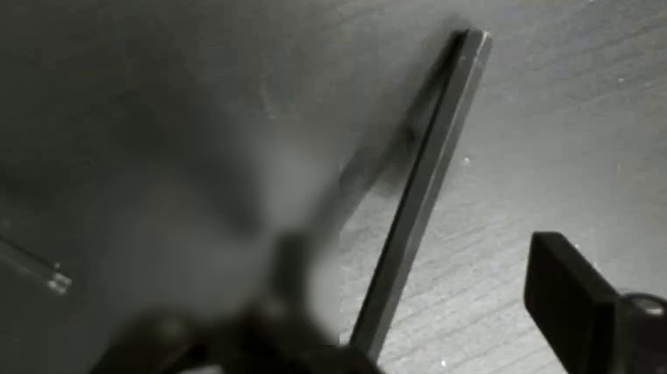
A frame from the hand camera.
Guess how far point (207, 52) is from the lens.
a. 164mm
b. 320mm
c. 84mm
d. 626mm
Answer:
a
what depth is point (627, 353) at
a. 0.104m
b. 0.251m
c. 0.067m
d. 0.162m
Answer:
a
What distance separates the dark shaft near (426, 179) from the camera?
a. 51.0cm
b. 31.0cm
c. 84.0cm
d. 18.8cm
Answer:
d
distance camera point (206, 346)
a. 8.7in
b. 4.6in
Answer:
b
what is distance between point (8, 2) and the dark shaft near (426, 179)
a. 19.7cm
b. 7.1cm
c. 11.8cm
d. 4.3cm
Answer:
c
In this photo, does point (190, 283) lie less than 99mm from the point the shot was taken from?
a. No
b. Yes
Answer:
a
